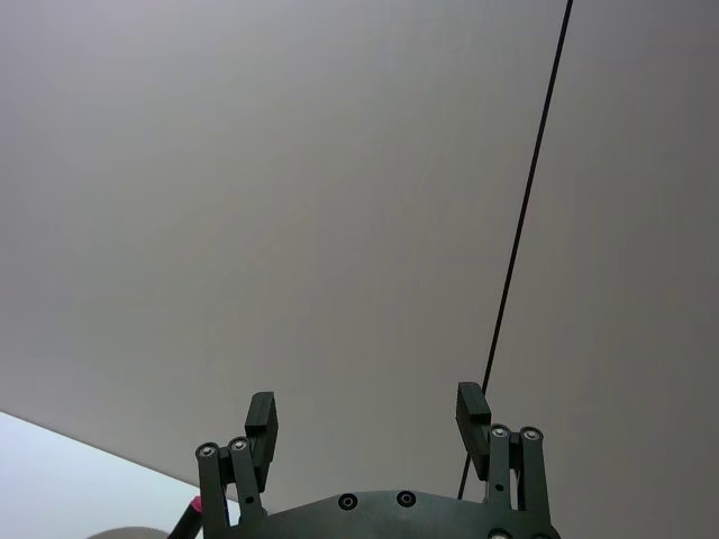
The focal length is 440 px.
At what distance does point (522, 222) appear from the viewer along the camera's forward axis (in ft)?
1.267

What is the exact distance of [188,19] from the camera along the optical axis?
0.466m

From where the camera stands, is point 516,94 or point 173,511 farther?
point 173,511

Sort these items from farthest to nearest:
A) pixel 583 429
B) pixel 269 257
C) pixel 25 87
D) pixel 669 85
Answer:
1. pixel 25 87
2. pixel 269 257
3. pixel 583 429
4. pixel 669 85

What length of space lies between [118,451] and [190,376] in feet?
0.548

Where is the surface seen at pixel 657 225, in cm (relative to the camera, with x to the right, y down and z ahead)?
(23.8, -3.6, 34.8)

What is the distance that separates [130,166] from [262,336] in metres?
0.251

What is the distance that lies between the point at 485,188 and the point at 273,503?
16.36 inches

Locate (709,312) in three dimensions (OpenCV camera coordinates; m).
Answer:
(0.276, 0.034, 0.343)

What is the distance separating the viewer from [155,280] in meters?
0.520

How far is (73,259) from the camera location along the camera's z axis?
0.555m

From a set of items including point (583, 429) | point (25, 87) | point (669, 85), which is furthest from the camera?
point (25, 87)

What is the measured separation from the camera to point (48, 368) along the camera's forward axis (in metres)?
0.596

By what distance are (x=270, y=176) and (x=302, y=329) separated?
163 mm

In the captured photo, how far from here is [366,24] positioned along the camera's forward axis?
16.12 inches

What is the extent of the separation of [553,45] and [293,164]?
10.02 inches

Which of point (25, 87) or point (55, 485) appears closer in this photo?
point (55, 485)

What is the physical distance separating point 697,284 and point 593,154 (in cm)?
13.0

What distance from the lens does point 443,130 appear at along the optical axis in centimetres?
39.8

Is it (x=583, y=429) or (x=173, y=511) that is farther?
(x=173, y=511)

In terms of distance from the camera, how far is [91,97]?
0.515m

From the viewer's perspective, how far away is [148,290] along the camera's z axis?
1.720ft

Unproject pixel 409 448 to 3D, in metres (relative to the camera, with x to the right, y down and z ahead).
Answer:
(0.052, 0.181, 0.445)
